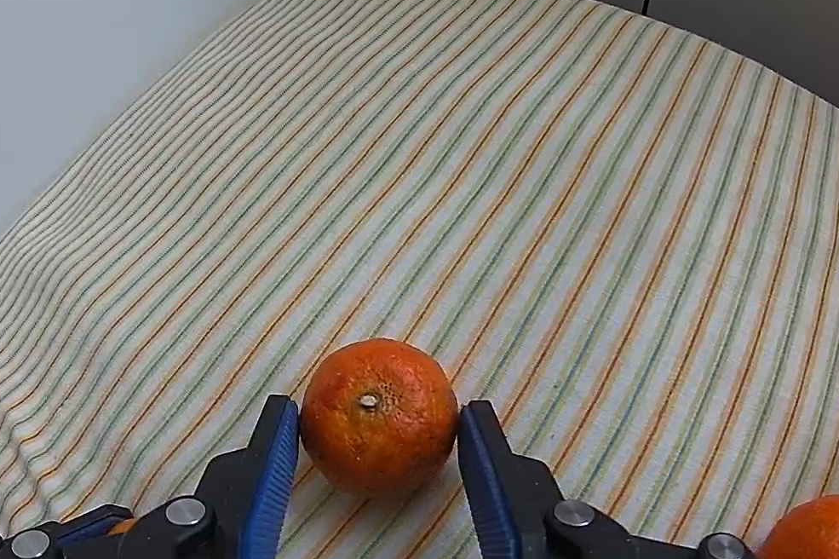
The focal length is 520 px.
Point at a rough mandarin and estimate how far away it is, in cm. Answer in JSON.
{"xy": [380, 429], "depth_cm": 11.0}
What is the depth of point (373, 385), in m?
0.114
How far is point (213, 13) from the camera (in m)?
0.279
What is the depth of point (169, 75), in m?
0.268
